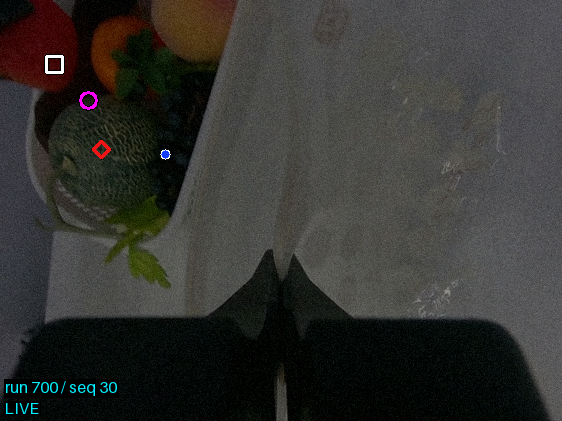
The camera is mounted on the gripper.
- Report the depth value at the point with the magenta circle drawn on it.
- Approximately 34.0 cm.
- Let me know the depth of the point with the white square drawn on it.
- Approximately 23.6 cm.
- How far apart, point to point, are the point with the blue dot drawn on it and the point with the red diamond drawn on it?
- Approximately 5.7 cm.
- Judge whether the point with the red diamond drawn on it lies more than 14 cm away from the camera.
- Yes.
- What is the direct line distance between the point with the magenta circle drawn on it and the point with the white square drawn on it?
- Approximately 11.0 cm.
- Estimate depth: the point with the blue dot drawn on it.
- Approximately 33.7 cm.
